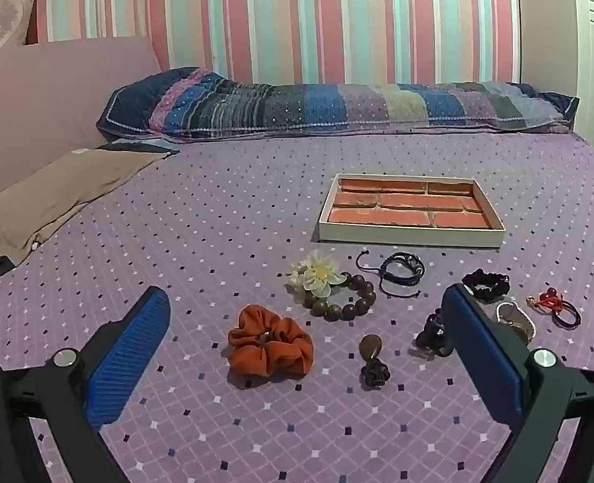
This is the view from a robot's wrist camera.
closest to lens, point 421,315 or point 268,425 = point 268,425
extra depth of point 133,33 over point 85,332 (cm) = 120.8
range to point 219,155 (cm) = 107.1
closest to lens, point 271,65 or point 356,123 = point 356,123
